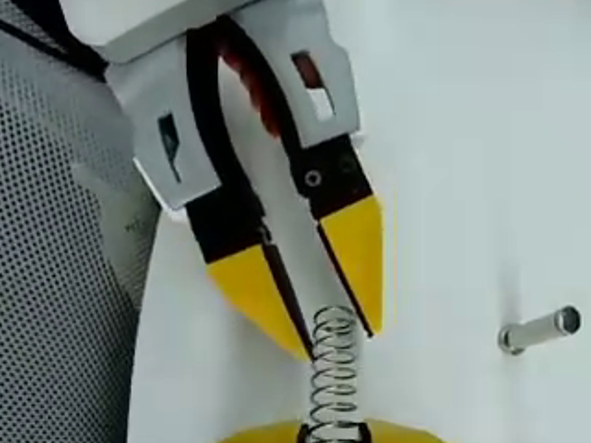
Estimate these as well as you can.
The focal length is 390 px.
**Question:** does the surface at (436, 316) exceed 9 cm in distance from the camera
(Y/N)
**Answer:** Y

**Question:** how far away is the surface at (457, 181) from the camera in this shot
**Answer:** Along the camera's viewing axis, the surface at (457, 181) is 21.6 cm out.

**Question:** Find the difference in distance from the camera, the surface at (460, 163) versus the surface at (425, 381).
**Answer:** The offset in depth of the surface at (460, 163) relative to the surface at (425, 381) is 5.1 cm.

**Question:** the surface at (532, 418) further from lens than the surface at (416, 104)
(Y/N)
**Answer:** N

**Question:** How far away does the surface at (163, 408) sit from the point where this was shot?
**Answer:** The camera is separated from the surface at (163, 408) by 17.9 cm.

